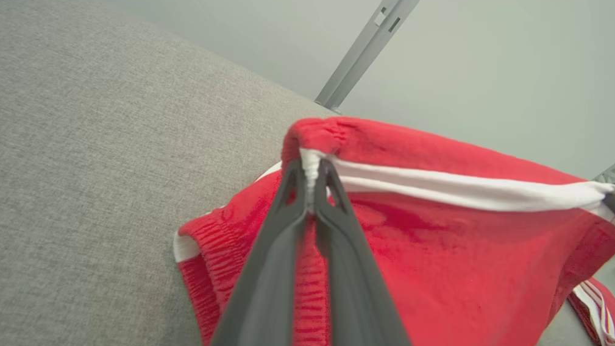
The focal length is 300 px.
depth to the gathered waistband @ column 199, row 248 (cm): 16
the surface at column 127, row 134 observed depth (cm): 19
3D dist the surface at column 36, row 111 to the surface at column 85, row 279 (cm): 11
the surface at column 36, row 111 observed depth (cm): 17
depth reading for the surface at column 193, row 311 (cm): 15
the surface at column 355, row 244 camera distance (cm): 7
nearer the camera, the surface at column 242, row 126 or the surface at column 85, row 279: surface at column 85, row 279
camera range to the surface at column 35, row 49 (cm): 20
